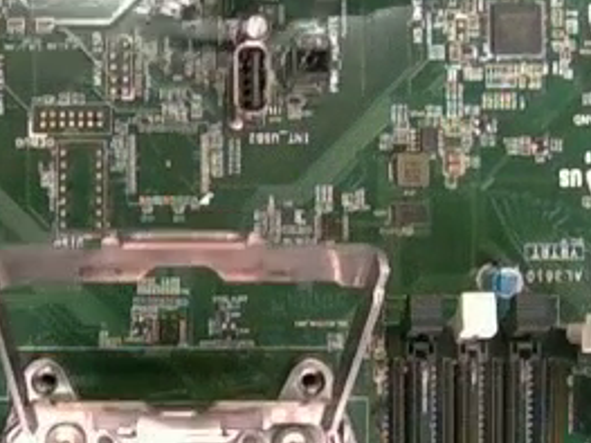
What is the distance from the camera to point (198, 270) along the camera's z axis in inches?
7.31

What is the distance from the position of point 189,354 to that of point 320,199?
0.04 m

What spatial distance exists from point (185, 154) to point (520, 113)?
2.81 inches

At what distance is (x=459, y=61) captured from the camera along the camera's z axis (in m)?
0.20

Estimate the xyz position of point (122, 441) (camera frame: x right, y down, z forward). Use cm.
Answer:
(-3.5, 4.5, 17.7)

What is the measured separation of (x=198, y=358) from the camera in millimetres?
186

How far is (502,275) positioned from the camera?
18.9 centimetres

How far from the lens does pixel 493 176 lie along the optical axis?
198 millimetres

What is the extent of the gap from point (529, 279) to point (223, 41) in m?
0.08

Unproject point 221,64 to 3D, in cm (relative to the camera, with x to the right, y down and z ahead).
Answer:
(-1.6, -3.3, 19.0)

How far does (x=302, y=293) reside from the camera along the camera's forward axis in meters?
0.19

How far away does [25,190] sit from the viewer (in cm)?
18.2

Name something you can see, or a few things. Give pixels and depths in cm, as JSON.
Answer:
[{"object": "green circuit board", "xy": [178, 140], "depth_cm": 18.8}, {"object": "cpu cover", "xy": [178, 259], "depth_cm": 18.4}]

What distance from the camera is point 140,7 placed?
0.617 feet

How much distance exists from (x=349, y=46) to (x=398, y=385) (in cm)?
7.2
